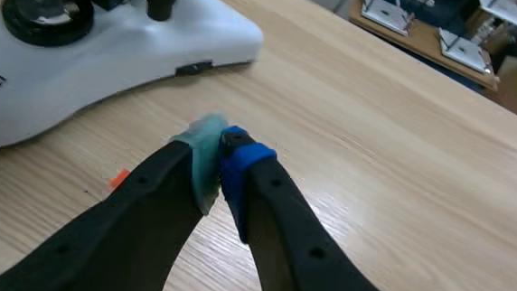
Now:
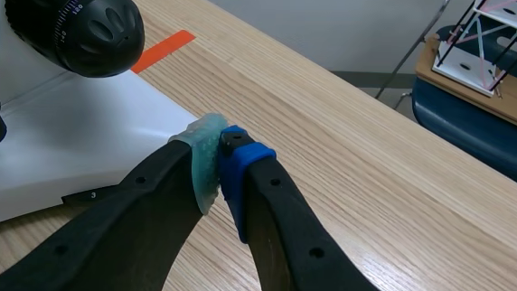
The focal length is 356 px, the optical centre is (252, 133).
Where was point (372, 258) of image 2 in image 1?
[358, 105]
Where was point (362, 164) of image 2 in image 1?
[342, 57]
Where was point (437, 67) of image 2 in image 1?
[365, 12]
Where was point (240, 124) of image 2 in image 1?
[262, 33]
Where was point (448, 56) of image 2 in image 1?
[373, 4]
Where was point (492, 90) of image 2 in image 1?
[405, 30]
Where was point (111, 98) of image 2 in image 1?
[199, 5]
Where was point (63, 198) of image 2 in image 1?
[176, 69]
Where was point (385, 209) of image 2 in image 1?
[360, 80]
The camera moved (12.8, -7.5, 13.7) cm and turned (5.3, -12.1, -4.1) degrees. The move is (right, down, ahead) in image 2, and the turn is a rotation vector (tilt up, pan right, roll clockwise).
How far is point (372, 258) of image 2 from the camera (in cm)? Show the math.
Match in image 1: (358, 105)
Lens distortion: small
Corrected for the turn = (358, 105) rotated by (-5.3, 12.1, 4.1) degrees = (447, 148)
Parallax in y = 148 - 258 = -110 px
Pixels from centre = 148 - 133 = 15 px
Depth = (focal length * move down - pixels from centre * move ahead) / parallax = (356 * (-7.5) - 15 * 13.7) / (-110) = (-2670 - 205.5) / (-110) = -2875.5 / (-110) = 26.1 cm
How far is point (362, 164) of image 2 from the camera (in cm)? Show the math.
Match in image 1: (342, 57)
Lens distortion: small
Corrected for the turn = (342, 57) rotated by (-5.3, 12.1, 4.1) degrees = (430, 96)
Parallax in x = 430 - 362 = 68 px
Pixels from centre = 430 - 252 = 178 px
Depth = (focal length * move right - pixels from centre * move ahead) / parallax = (356 * 12.8 - 178 * 13.7) / 68 = (4556.8 - 2438.6) / 68 = 2118.2 / 68 = 31.1 cm
